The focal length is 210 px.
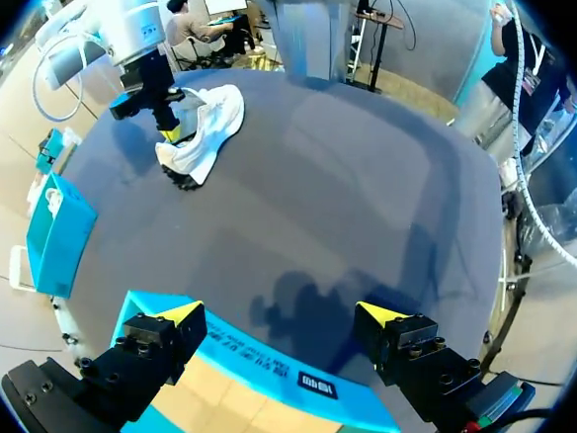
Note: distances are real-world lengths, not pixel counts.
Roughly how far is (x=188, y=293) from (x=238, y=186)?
22.3cm

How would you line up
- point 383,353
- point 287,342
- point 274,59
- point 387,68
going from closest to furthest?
point 383,353
point 287,342
point 387,68
point 274,59

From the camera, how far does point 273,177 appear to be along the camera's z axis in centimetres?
39.5

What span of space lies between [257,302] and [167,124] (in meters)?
0.350

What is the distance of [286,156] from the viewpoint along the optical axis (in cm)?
41.2

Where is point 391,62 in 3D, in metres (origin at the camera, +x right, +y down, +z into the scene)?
(1.105, -1.640, 1.566)

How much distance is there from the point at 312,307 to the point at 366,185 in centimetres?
23.9

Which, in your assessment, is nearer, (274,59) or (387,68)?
(387,68)

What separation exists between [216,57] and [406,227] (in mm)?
2561

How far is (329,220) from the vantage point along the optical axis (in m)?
0.354

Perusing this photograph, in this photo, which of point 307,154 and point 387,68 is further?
point 387,68

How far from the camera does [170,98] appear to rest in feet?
0.846

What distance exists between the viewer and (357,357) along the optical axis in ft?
0.869

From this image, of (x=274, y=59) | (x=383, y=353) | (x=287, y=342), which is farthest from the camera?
(x=274, y=59)

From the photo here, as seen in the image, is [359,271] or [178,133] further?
[178,133]

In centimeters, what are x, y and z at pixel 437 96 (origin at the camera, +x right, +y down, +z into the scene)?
(160.8, -131.1, 154.2)

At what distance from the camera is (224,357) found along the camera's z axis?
18.3cm

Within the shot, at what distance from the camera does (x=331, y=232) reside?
13.61 inches

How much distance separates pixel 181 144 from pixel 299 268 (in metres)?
0.327

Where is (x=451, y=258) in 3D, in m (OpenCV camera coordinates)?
(0.312, 0.075, 0.305)

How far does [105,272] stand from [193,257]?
0.284 metres

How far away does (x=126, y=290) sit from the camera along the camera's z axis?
1.097 feet

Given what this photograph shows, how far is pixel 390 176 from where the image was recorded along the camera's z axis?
37.7cm
